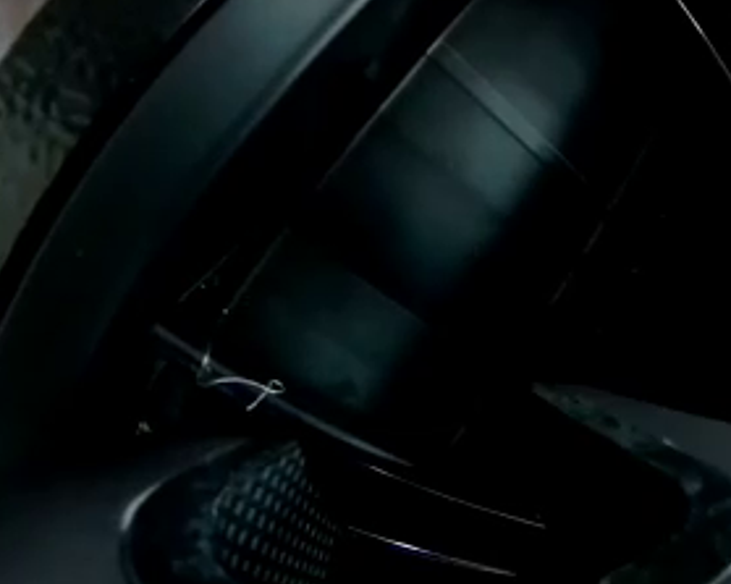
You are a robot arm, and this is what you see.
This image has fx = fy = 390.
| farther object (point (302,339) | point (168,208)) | point (302,339) |
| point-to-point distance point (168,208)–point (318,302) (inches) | 12.9 |
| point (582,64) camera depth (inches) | 13.7 |
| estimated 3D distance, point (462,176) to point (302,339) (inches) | 8.6 |
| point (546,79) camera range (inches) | 13.7 |
